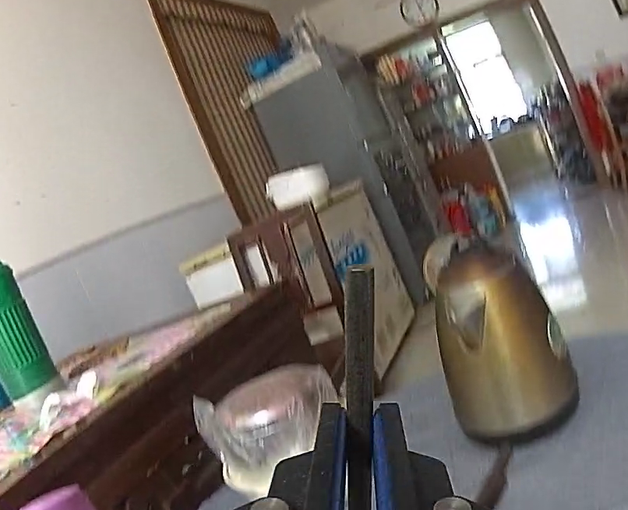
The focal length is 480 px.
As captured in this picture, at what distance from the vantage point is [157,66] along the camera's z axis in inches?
99.18

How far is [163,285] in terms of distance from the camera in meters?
2.12

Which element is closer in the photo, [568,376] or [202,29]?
[568,376]

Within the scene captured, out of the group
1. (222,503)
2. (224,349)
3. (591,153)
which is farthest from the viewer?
(591,153)

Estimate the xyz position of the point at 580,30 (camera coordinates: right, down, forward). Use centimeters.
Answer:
(239.2, -213.0, 357.1)

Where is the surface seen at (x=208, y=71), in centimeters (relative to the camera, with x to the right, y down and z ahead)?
(-70.3, -120.7, 293.6)

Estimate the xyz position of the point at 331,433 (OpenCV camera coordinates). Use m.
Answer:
(0.004, 0.041, 0.106)

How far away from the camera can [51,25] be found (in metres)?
1.89

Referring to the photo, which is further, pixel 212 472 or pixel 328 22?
pixel 328 22

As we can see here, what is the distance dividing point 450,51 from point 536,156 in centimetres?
134.6

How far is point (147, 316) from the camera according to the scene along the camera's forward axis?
1980 millimetres

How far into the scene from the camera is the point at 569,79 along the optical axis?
148.80 inches

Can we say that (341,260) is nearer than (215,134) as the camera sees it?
Yes

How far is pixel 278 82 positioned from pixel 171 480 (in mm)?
2834

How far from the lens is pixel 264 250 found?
5.902 ft

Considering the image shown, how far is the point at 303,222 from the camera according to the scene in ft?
5.89

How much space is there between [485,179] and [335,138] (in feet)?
6.69

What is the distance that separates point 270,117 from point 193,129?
2.241ft

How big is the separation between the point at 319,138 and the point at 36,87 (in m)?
1.81

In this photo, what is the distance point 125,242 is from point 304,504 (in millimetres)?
2100

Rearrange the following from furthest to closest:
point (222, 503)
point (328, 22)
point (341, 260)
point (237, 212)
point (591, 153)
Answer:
point (328, 22) → point (591, 153) → point (237, 212) → point (341, 260) → point (222, 503)

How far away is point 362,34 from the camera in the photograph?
4.50 m

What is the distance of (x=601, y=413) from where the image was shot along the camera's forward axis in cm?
45.8
